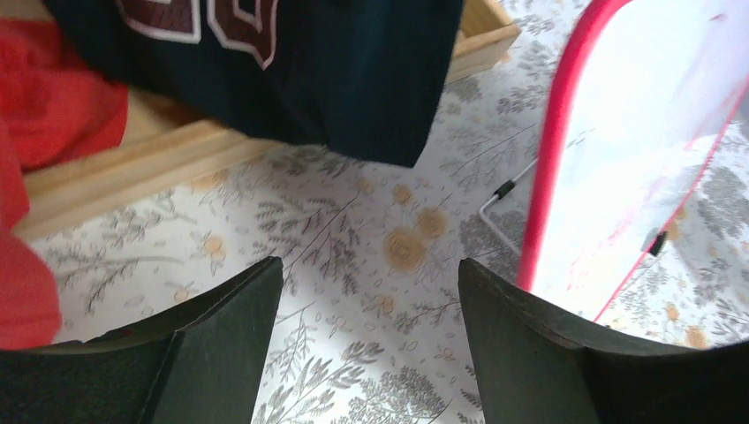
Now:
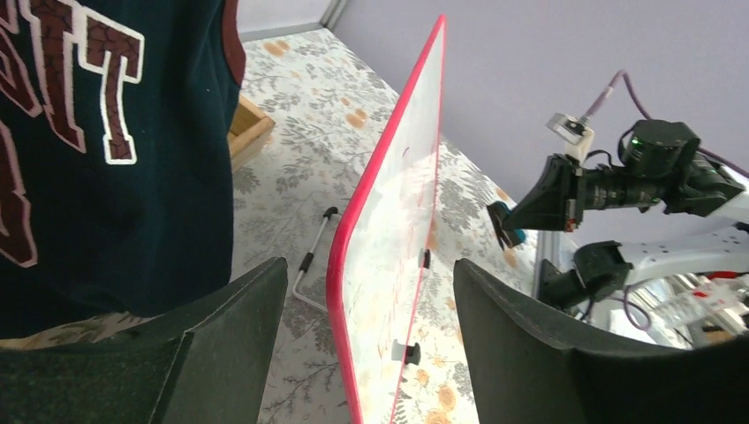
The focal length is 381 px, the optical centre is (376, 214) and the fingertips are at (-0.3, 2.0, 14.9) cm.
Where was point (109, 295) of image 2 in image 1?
[316, 103]
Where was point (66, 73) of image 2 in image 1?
out of view
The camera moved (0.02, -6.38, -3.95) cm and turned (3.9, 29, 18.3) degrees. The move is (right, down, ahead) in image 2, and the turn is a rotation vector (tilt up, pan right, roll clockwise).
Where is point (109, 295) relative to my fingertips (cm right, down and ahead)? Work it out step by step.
Same point in image 1: (316, 103)
Lens distortion: small
With the camera's turn undone = (316, 103) rotated by (-3.9, -29, -18.3) degrees = (45, 171)
Disparity in y = 171 − 295 = -124 px
Pixels from centre = 171 − 214 = -43 px
Depth = (focal length × move down − pixels from centre × move ahead) ÷ disparity = (381 × (-6.38) − (-43) × (-3.95)) ÷ (-124) = (-2430.78 − 169.85) ÷ (-124) = -2600.63 ÷ (-124) = 21.0 cm
Right of the camera ≈ -14.9 cm
Down from the camera ≈ 4.5 cm
Offset = (right, down, depth) − fingertips = (-14.9, 4.5, 21.0) − (-0.3, 2.0, 14.9) = (-14.6, 2.5, 6.1) cm
Between the fingers? no
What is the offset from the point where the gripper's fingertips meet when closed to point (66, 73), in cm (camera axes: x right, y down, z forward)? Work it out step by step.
Same point in image 1: out of view, so can't triangulate
Estimated depth ≈ 13.1 cm
Right of the camera ≈ -10.8 cm
Down from the camera ≈ -4.9 cm
Offset = (right, down, depth) − fingertips = (-10.8, -4.9, 13.1) − (-0.3, 2.0, 14.9) = (-10.5, -6.9, -1.8) cm
Between the fingers? no
